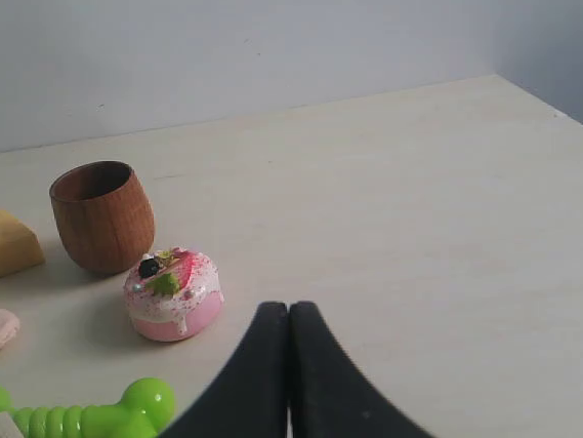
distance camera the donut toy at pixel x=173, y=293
About 13.4 in.
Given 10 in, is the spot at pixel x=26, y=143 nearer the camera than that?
Nope.
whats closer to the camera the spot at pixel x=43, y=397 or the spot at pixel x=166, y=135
The spot at pixel x=43, y=397.
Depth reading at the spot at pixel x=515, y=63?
About 28.3 in.
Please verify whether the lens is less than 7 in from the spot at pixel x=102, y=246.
Nope.
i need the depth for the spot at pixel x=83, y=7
About 22.6 in.
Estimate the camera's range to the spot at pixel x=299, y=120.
About 25.8 in.
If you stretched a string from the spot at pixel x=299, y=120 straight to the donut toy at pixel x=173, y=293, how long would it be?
About 14.7 in.
